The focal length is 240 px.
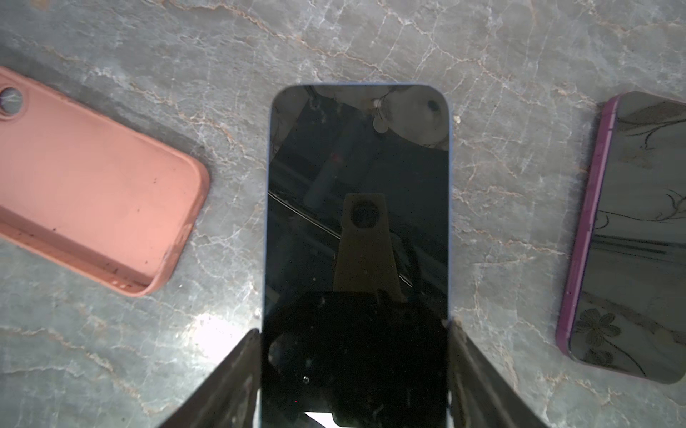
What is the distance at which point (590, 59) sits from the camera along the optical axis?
0.475 feet

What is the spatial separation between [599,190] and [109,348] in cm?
28.0

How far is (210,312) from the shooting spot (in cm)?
13.3

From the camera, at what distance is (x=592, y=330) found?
0.13m

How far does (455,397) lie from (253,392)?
72 mm

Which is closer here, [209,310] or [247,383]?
[247,383]

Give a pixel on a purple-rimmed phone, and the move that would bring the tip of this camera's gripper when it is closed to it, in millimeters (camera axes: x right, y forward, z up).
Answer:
(638, 238), offset (160, 40, 33)

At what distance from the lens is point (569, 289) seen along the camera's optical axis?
13.7cm

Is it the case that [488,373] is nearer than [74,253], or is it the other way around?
[488,373]

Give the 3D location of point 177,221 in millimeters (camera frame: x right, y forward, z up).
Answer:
(-95, 132, -8)

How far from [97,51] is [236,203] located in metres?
0.11

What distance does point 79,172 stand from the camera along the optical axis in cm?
13.3

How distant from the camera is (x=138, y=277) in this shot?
0.431ft

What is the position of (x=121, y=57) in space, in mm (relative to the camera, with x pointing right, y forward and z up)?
(-129, 136, 78)

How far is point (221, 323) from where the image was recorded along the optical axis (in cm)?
13.3

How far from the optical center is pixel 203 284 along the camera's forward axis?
133 mm

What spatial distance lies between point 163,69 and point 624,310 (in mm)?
286
